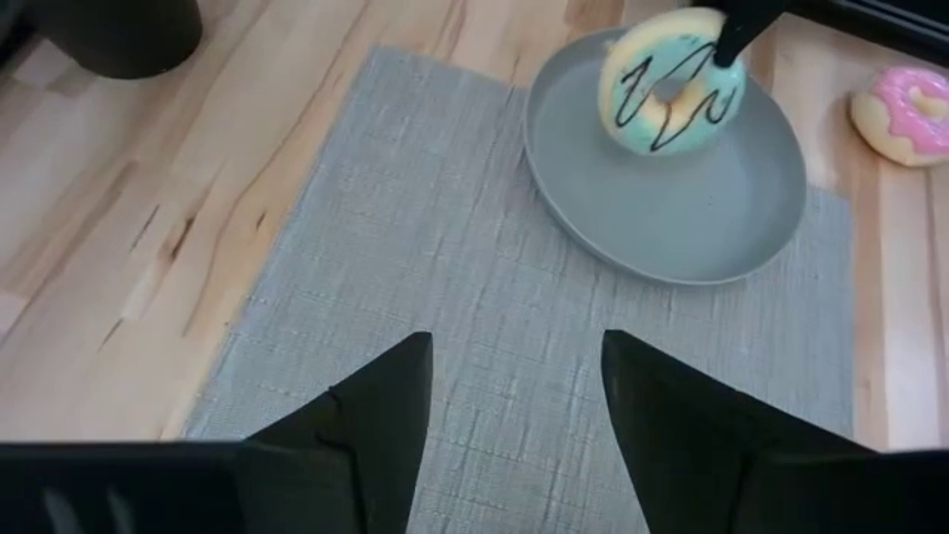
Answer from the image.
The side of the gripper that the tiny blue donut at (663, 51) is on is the right.
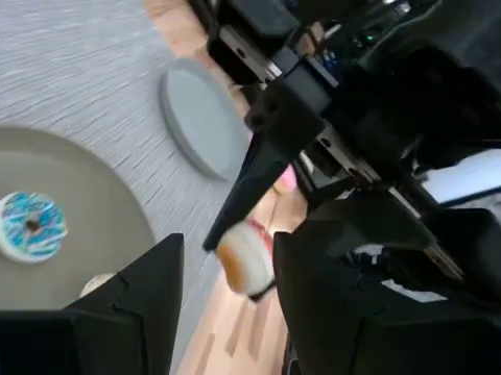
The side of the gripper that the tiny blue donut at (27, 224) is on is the left.
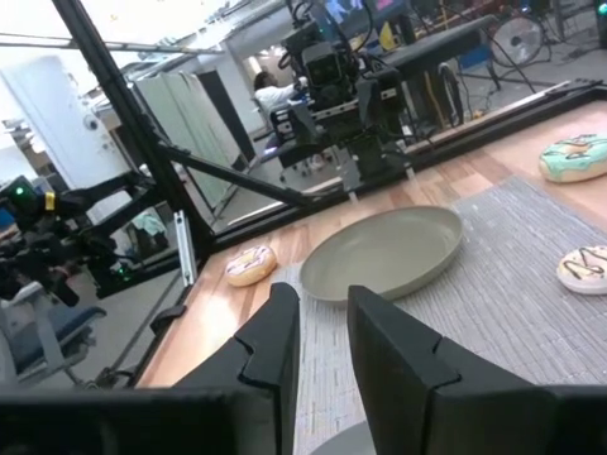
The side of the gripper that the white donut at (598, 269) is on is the right.
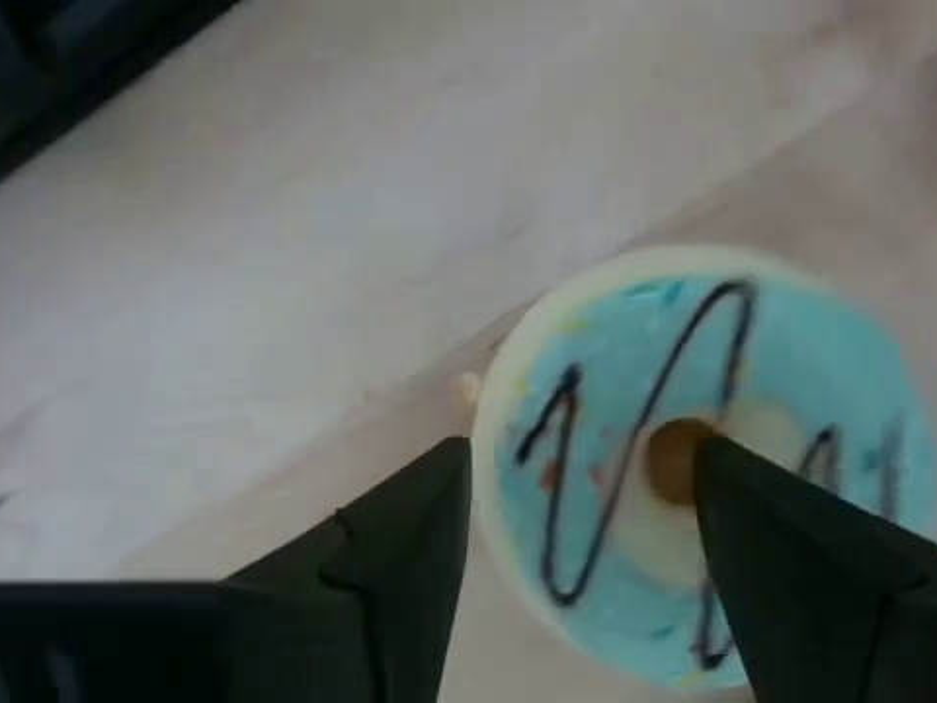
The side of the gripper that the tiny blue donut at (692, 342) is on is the right.
